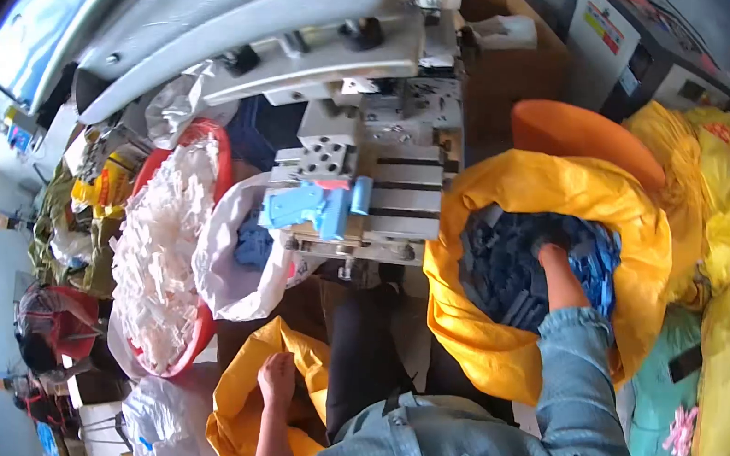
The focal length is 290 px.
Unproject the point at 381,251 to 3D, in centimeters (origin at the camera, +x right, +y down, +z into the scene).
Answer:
(2.2, 3.2, 39.0)

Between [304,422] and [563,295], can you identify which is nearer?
[563,295]

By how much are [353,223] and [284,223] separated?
8.3 centimetres

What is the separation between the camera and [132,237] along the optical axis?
730 mm

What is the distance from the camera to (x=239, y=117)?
1.066 m

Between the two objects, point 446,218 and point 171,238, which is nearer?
point 446,218

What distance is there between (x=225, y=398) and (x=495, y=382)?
0.648 meters

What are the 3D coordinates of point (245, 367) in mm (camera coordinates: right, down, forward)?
(-326, 367, 646)

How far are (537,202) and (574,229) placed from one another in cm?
22.2

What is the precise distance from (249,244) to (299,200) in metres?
0.671

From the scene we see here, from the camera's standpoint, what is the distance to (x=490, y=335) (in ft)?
1.329

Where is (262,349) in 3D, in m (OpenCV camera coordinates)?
(-0.283, 0.325, 0.686)

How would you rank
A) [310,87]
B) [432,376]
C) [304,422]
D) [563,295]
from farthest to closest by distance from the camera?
[304,422]
[432,376]
[563,295]
[310,87]

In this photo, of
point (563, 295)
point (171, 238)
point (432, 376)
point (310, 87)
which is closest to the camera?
point (310, 87)

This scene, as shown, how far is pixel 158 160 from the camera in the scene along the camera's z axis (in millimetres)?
950

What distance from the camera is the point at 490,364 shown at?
0.363 m

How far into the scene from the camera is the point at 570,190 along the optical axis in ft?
1.219

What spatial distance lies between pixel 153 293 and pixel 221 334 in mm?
280

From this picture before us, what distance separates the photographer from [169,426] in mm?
485

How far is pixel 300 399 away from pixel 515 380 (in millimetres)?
951

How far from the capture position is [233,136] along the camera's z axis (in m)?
1.107

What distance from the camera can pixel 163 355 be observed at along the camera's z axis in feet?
2.222
